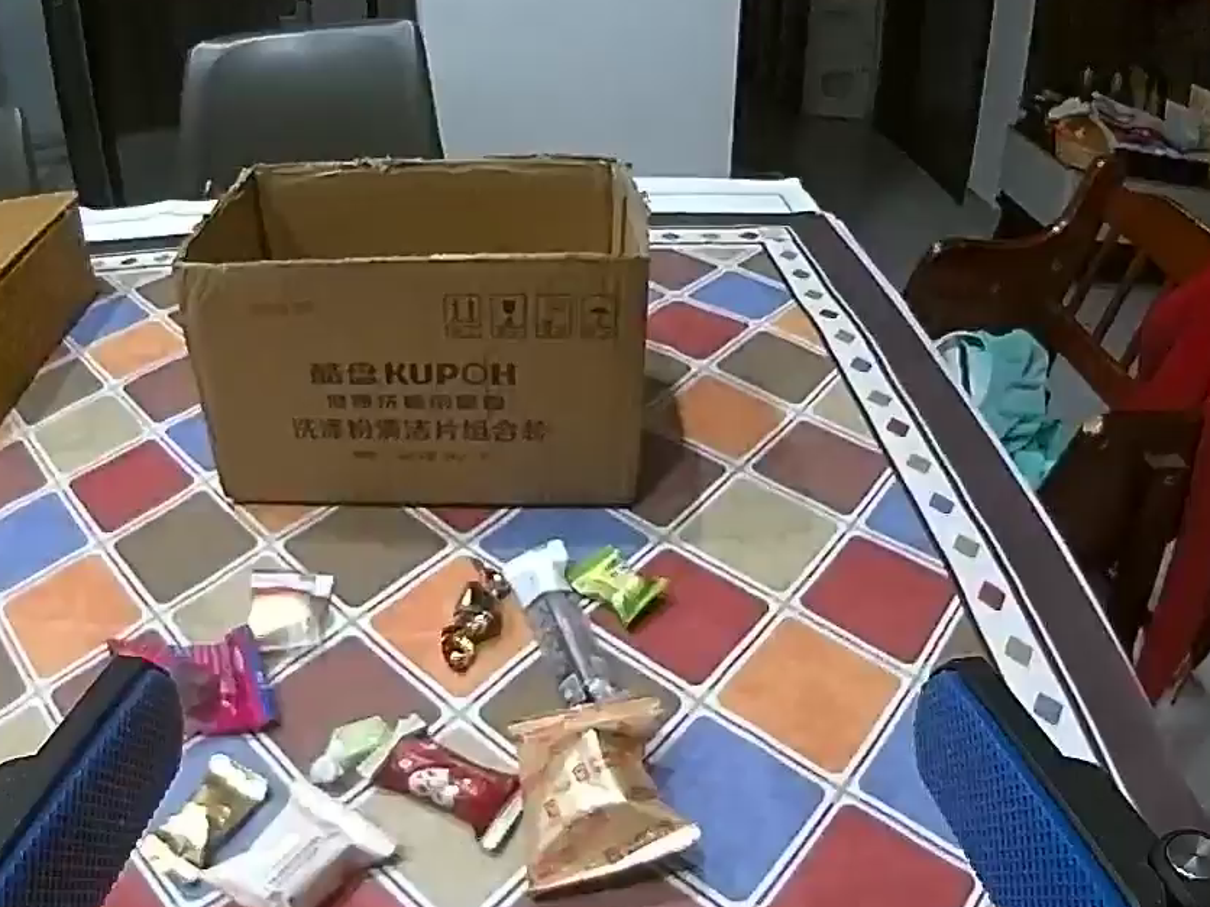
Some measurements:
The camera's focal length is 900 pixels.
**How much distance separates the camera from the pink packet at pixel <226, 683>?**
About 36.1 centimeters.

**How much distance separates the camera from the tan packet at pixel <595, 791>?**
About 30.6 centimeters.

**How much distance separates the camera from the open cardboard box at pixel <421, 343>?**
About 42.4 centimeters.

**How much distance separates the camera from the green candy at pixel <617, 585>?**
About 42.2 centimeters.

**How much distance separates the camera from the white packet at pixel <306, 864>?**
About 28.6 centimeters.

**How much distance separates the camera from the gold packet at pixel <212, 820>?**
About 31.6 centimeters.

